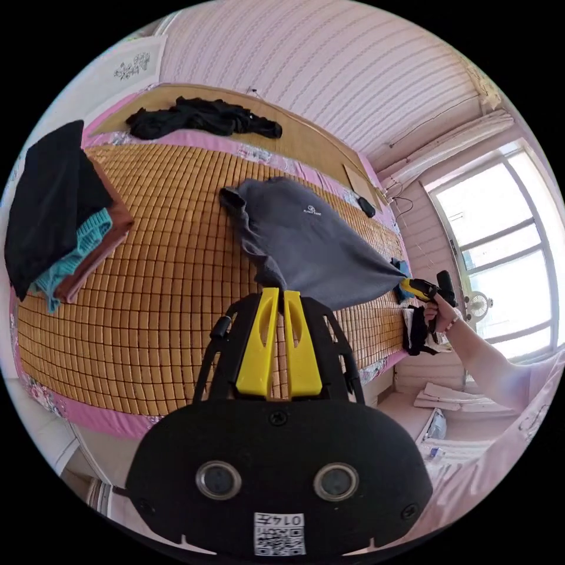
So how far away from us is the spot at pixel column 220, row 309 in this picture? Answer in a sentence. In camera coordinates, the spot at pixel column 220, row 309 has a depth of 395 millimetres.
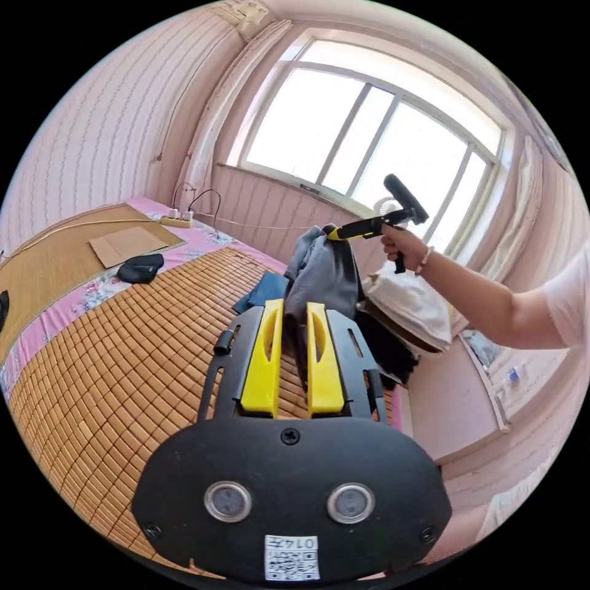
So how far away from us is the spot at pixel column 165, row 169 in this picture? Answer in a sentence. In camera coordinates, the spot at pixel column 165, row 169 has a depth of 1013 millimetres.
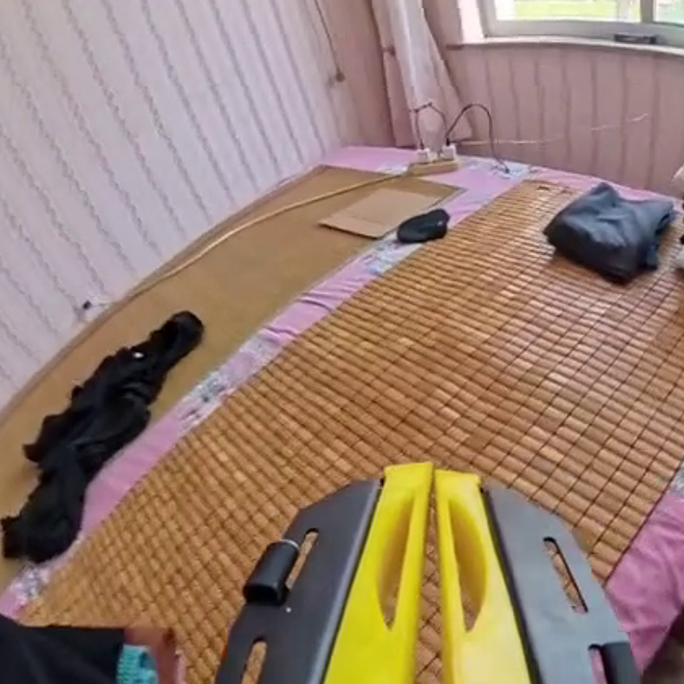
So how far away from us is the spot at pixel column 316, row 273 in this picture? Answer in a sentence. In camera coordinates, the spot at pixel column 316, row 273 has a depth of 1413 millimetres.
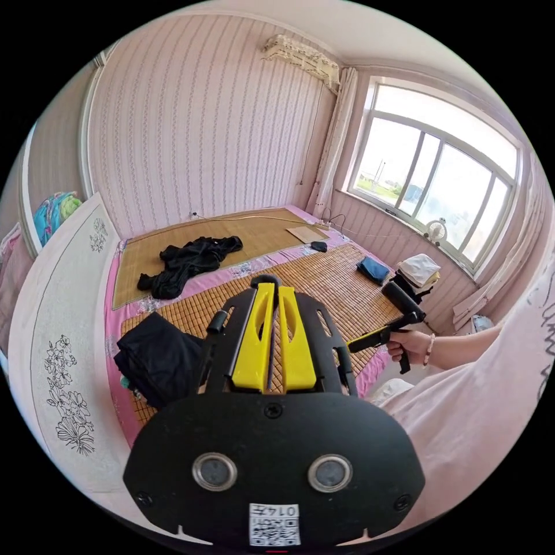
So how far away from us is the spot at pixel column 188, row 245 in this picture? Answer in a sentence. In camera coordinates, the spot at pixel column 188, row 245 has a depth of 1166 millimetres.
